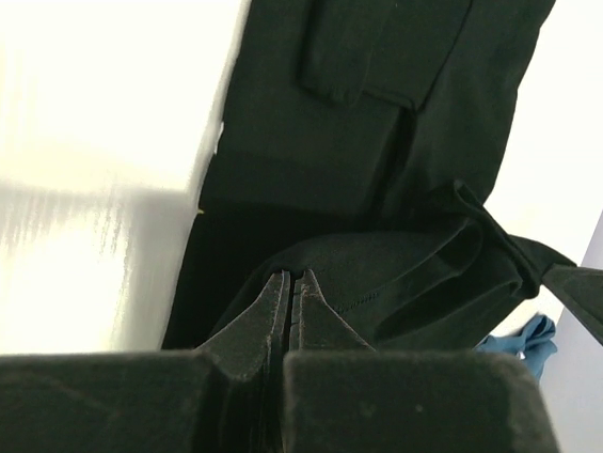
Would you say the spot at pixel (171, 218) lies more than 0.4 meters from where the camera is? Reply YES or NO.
NO.
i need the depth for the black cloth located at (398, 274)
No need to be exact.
The black cloth located at (398, 274) sits about 22 centimeters away.
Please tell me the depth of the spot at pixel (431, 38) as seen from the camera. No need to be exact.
Approximately 24 centimeters.
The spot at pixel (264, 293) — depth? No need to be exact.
Around 12 centimeters.
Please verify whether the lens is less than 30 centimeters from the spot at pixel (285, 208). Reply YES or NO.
YES.
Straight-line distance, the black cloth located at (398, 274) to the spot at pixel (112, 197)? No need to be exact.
That's roughly 14 centimeters.
